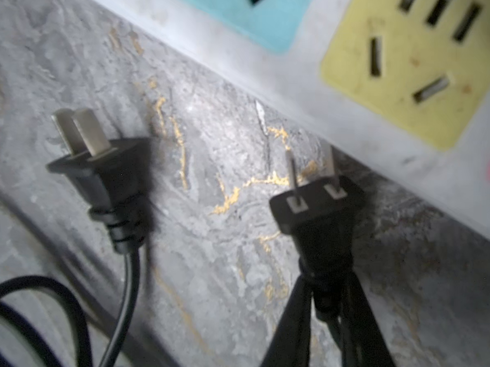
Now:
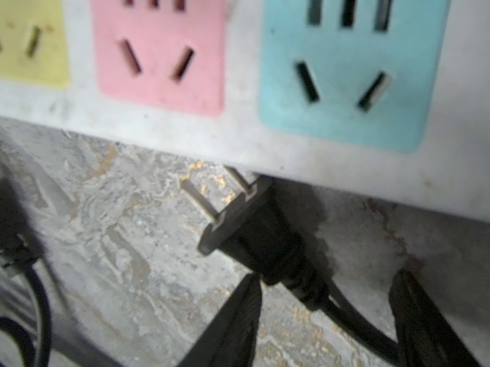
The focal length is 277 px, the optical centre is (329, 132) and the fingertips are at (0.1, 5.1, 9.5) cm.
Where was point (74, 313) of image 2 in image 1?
[156, 305]
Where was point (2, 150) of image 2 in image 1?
[162, 110]
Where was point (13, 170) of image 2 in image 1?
[164, 135]
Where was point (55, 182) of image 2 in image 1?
[216, 168]
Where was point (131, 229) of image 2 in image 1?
[285, 248]
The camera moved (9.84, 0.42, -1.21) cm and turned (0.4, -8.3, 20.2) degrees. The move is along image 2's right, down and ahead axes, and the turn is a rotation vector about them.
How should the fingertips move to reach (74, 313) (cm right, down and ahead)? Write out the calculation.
Same point in image 1: (156, 305)
Lens distortion: small
Corrected for the turn = (156, 305) rotated by (-0.4, 8.3, -20.2) degrees = (271, 337)
Parallax in x = 271 - 74 = 197 px
Pixels from centre = 271 - 329 = -58 px
Depth = (focal length × move right - pixels from centre × move ahead) / parallax = (277 × 9.84 - (-58) × (-1.21)) / 197 = (2725.68 - 70.18) / 197 = 2655.5 / 197 = 13.5 cm
Right of the camera ≈ -12.4 cm
Down from the camera ≈ 8.3 cm
Offset = (right, down, depth) - fingertips = (-12.4, 8.3, 13.5) - (0.1, 5.1, 9.5) = (-12.5, 3.2, 4.0) cm
Is that point where the fingertips would close? no
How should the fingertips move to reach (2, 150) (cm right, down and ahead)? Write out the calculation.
Same point in image 1: (162, 110)
Lens distortion: small
Corrected for the turn = (162, 110) rotated by (-0.4, 8.3, -20.2) degrees = (215, 162)
Parallax in x = 215 - 2 = 213 px
Pixels from centre = 215 - 329 = -114 px
Depth = (focal length × move right - pixels from centre × move ahead) / parallax = (277 × 9.84 - (-114) × (-1.21)) / 213 = (2725.68 - 137.94) / 213 = 2587.74 / 213 = 12.1 cm
Right of the camera = (x - centre x) × depth / focal length = (2 - 329) × 12.1 / 277 = -14.3 cm
Down from the camera = (y - centre y) × depth / focal length = (150 - 132) × 12.1 / 277 = 0.8 cm
Offset = (right, down, depth) - fingertips = (-14.3, 0.8, 12.1) - (0.1, 5.1, 9.5) = (-14.4, -4.3, 2.6) cm
Is that point where the fingertips would close? no
